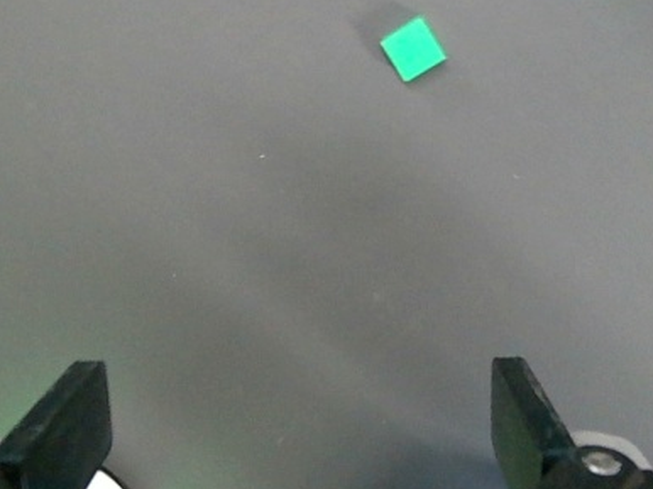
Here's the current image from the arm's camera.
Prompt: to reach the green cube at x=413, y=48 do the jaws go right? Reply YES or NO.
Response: YES

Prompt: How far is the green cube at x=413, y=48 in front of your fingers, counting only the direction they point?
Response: The green cube at x=413, y=48 is 361mm ahead.

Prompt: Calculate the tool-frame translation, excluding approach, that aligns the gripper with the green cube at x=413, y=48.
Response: It's 64mm to the right and 114mm up in the gripper's frame.

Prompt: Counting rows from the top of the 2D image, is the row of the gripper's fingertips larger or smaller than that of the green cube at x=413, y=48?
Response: The row number is larger for the gripper's fingertips.

